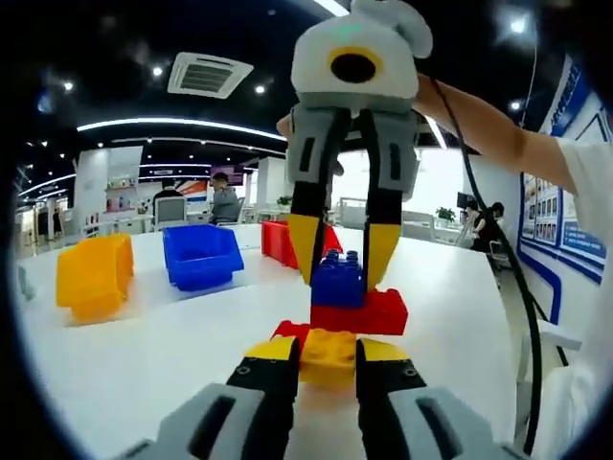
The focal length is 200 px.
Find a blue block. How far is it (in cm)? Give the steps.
Pixel: (337, 281)
Edges: (312, 279), (362, 279)
Size in the image = 362 − 312 = 50 px
Physical size ≈ 3.0 cm
Depth = focal length × physical size ÷ size in the image = 200 × 3.0 ÷ 50 = 12.0 cm
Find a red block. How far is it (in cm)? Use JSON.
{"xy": [365, 312], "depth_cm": 11.9}
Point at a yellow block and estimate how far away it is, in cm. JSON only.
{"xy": [329, 356], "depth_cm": 10.1}
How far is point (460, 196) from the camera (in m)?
3.448
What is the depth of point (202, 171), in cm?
493.1
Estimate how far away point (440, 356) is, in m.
0.141
